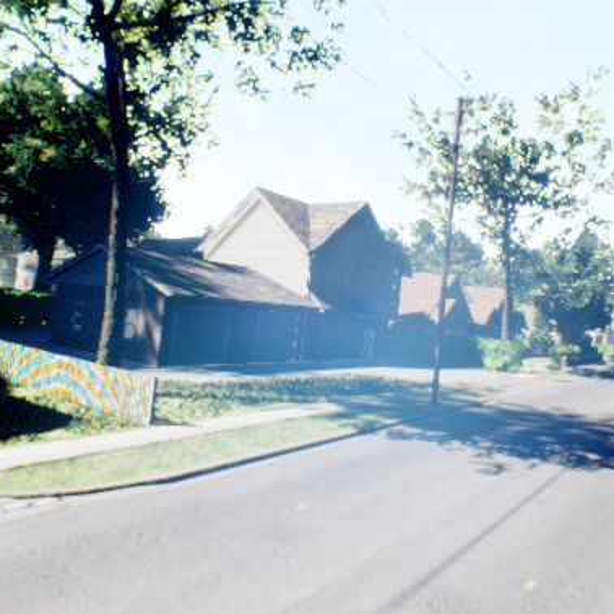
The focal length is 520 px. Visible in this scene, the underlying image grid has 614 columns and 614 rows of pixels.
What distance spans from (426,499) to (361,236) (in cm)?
2892

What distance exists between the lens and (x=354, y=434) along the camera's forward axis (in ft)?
48.0

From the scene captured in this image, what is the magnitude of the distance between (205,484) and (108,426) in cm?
494

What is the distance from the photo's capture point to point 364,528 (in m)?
8.40

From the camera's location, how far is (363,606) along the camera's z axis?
620cm

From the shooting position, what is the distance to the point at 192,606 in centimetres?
614

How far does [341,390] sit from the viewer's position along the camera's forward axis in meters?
22.1

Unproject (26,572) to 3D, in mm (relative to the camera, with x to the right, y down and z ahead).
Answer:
(-3232, 3121, 6783)

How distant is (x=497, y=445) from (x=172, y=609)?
10.8 m

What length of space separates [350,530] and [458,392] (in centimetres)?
1690

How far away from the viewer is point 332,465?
11.7 meters

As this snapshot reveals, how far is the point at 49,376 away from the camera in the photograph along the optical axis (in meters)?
17.4

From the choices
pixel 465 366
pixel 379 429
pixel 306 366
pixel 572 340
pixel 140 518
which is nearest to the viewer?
pixel 140 518

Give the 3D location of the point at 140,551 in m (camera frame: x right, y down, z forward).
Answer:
(-2.14, 3.23, 7.39)

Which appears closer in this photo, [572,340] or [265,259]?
[265,259]

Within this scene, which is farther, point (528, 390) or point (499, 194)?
point (499, 194)

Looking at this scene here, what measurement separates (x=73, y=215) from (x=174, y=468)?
47.9 m

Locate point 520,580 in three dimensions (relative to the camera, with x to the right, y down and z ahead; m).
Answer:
(2.94, 3.74, 6.91)

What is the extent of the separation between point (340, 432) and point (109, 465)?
598 cm

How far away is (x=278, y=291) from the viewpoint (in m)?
32.4

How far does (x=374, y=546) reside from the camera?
25.5 ft

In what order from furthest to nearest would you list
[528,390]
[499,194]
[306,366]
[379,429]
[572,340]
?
[572,340] > [499,194] > [306,366] > [528,390] > [379,429]

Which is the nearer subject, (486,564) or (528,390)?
(486,564)
